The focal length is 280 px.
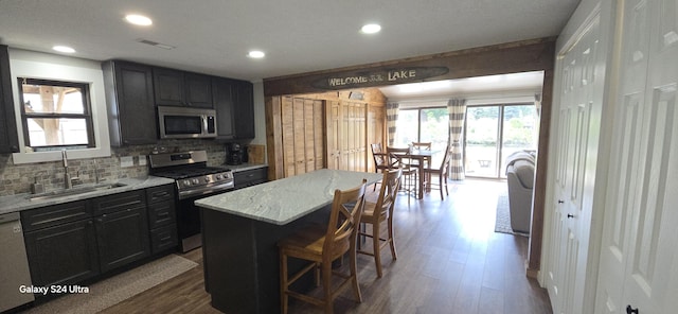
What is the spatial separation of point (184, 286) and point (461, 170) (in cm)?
624

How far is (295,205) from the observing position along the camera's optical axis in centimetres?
201

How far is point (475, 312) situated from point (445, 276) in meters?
0.50

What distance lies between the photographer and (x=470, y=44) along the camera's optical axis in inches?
102

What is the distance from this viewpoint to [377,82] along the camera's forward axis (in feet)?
10.9

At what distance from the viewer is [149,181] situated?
3.09 meters

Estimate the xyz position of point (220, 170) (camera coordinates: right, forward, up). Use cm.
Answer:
(-158, 372, -18)

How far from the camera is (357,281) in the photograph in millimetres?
2367

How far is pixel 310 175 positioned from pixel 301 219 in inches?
33.1

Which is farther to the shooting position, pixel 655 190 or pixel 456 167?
pixel 456 167

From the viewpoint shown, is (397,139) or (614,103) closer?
(614,103)

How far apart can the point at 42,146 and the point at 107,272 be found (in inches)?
55.6

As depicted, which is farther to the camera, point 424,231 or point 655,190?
point 424,231

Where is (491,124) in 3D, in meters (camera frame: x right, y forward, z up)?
(3.66, 6.70, 0.78)

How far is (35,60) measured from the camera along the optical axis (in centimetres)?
265

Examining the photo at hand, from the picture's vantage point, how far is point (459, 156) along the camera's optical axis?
6.85 metres

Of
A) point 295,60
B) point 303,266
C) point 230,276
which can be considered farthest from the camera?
point 295,60

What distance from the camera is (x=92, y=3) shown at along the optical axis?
164cm

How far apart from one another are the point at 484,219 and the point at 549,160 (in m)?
2.01

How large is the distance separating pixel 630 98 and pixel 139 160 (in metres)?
4.29

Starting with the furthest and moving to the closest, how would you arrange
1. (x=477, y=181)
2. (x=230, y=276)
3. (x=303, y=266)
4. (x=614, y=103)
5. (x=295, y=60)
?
(x=477, y=181) > (x=295, y=60) > (x=303, y=266) > (x=230, y=276) > (x=614, y=103)

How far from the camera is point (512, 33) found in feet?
7.54

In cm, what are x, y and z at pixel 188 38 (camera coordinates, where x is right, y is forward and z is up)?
(-126, 233, 99)
